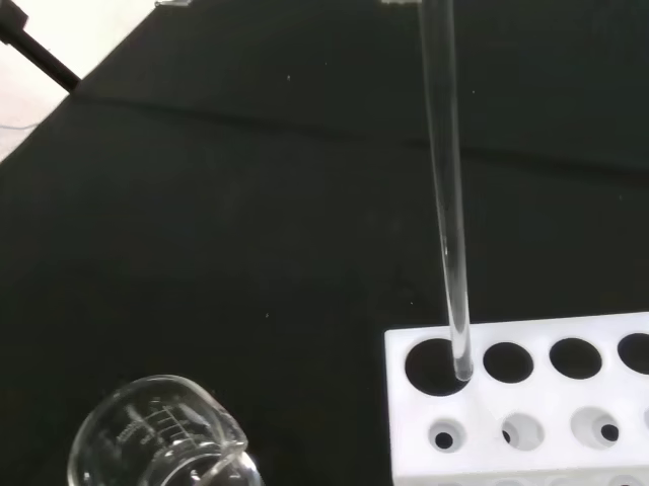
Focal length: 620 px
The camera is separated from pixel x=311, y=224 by 47 cm.
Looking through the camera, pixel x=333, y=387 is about 38 cm away.
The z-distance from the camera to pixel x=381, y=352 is 39 cm.
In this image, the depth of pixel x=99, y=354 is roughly 43 cm.
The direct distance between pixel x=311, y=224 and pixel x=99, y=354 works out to 18 cm.
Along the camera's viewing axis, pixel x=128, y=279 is 47 cm out.
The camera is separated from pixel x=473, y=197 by 46 cm.
